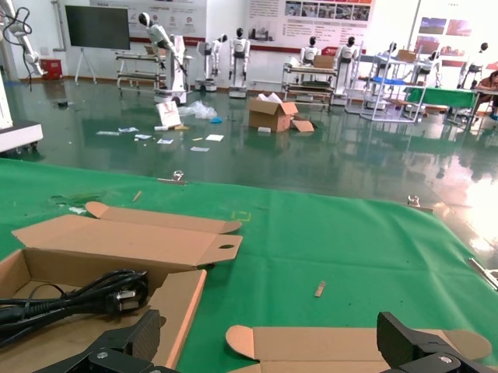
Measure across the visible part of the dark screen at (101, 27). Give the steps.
Physical size ≈ 97.5 cm
Edge pixels: (67, 26), (129, 29)
Size in the image = √((129 - 67)² + (29 - 26)²) = 62 px
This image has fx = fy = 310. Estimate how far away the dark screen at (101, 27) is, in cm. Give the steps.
Depth = focal length × physical size / size in the image = 310 × 97.5 / 62 = 487.5 cm
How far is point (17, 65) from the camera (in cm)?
423.6
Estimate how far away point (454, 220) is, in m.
2.065
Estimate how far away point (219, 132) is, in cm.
355.4
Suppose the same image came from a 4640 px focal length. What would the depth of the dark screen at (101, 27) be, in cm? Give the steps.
Depth = focal length × physical size / size in the image = 4640 × 97.5 / 62 = 7296.8 cm
